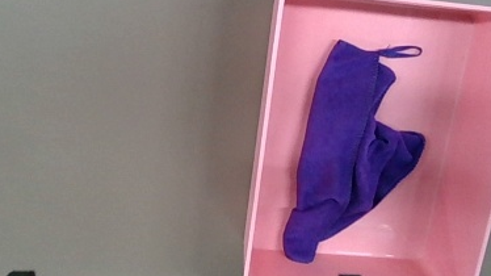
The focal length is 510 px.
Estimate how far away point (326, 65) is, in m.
0.553
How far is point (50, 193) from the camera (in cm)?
58.0
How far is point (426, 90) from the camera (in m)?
0.566
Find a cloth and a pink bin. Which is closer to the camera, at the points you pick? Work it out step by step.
Cloth: pixel (341, 158), depth ≈ 56.7 cm
Pink bin: pixel (485, 179), depth ≈ 50.8 cm
Depths: 50.8 < 56.7
Closer to the camera: pink bin
